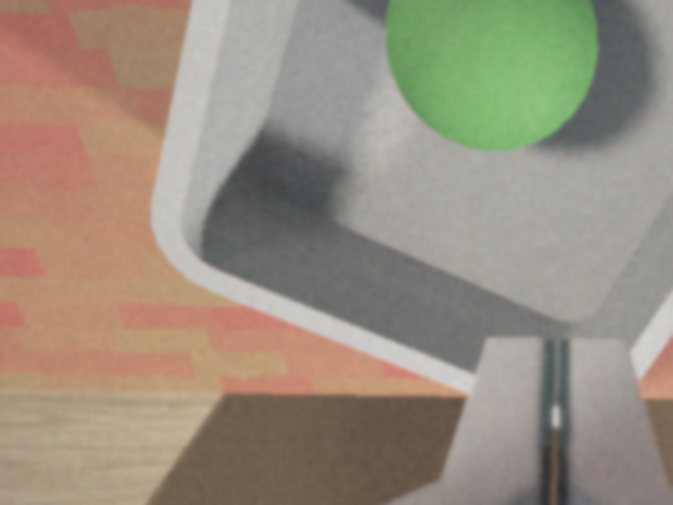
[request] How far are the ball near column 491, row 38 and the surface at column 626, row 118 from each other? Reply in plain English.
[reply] 7.5 cm or so.
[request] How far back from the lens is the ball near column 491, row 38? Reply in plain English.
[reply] Roughly 16.2 cm.
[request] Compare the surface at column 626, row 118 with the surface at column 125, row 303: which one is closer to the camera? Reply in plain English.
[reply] the surface at column 626, row 118
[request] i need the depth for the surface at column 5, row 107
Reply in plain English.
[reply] The camera is 28.5 cm from the surface at column 5, row 107.
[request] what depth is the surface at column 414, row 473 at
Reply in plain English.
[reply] 72.7 cm or so.
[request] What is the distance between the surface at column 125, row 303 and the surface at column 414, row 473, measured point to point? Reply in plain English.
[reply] That's roughly 49.3 cm.
